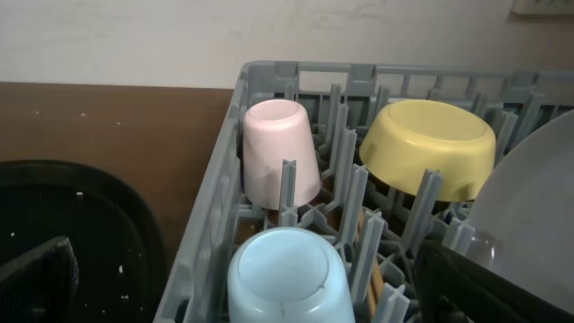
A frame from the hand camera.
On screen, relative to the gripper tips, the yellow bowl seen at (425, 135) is higher.
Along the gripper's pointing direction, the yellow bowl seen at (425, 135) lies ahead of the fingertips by 19 cm.
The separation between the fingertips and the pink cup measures 21 cm.
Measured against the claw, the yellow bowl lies right.
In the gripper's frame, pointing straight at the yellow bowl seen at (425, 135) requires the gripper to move down.
